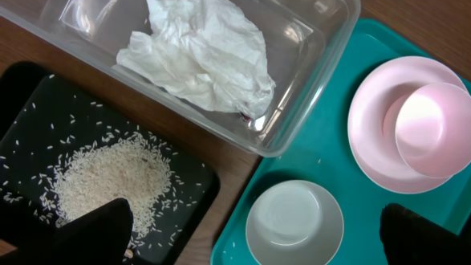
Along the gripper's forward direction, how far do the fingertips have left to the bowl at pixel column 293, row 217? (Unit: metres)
Still 0.192 metres.
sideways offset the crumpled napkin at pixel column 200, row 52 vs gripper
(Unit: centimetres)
6.3 centimetres left, approximately.
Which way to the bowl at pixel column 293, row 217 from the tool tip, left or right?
Easy: right.
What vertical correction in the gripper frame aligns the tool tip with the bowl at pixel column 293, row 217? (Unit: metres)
Move the gripper 0.202 metres down.
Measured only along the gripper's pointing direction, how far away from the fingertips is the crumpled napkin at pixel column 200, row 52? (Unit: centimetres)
Approx. 22.0 centimetres.
